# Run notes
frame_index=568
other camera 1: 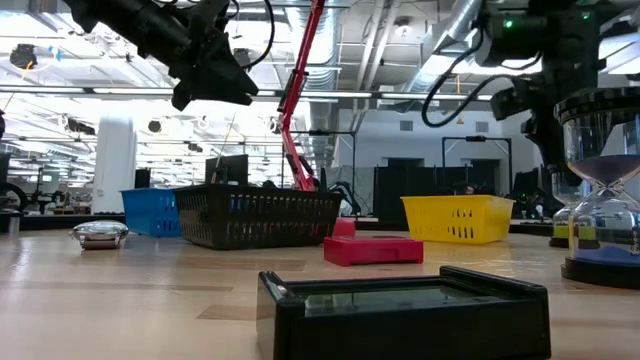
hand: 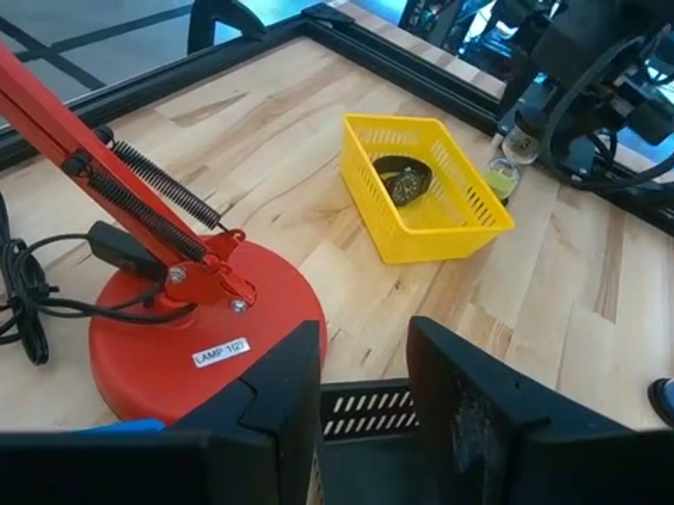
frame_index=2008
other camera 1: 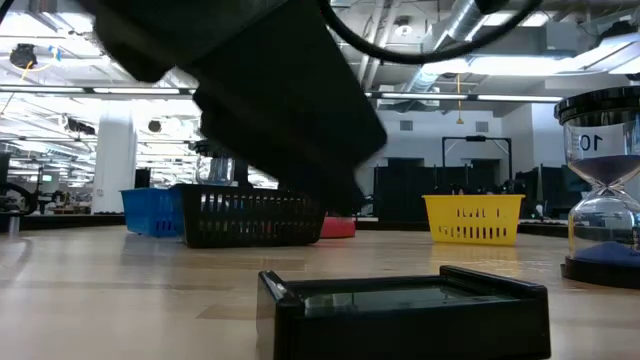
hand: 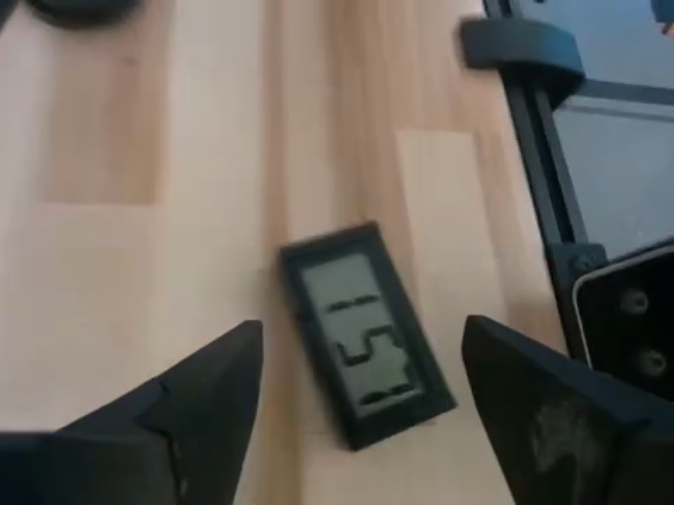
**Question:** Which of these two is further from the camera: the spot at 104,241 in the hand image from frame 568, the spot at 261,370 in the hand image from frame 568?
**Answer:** The spot at 104,241 in the hand image from frame 568 is further.

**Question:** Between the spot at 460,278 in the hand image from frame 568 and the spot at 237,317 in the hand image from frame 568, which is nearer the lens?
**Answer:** The spot at 237,317 in the hand image from frame 568.

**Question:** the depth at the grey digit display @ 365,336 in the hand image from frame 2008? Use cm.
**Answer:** 13.8 cm or so.

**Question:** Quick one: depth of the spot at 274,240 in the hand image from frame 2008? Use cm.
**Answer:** About 15.4 cm from the camera.

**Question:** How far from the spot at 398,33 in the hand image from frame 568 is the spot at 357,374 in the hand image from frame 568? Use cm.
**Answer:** That's roughly 61.0 cm.

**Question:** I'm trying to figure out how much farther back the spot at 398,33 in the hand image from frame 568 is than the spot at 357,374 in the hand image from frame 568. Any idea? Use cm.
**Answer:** I'd say 41.6 cm.

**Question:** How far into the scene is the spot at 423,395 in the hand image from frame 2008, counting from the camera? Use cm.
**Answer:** Somewhere near 13.6 cm.

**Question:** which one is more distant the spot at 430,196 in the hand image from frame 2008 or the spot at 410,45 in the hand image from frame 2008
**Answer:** the spot at 410,45 in the hand image from frame 2008

